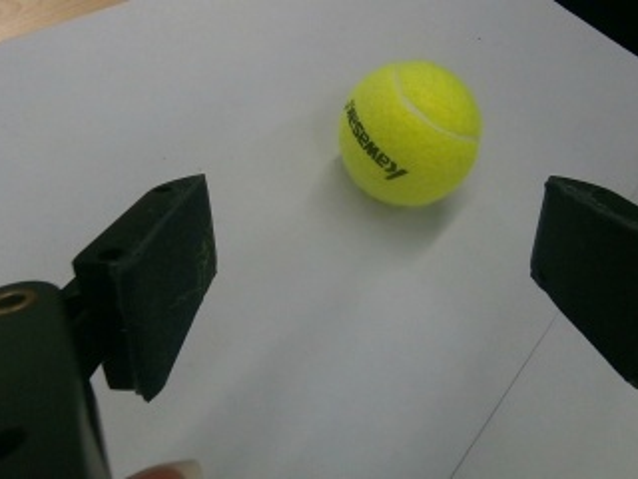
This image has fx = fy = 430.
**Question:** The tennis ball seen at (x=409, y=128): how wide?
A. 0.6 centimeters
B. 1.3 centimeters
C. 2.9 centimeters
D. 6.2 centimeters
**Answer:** D

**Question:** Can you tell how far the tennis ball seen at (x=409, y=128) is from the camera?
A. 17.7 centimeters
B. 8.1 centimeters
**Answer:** A

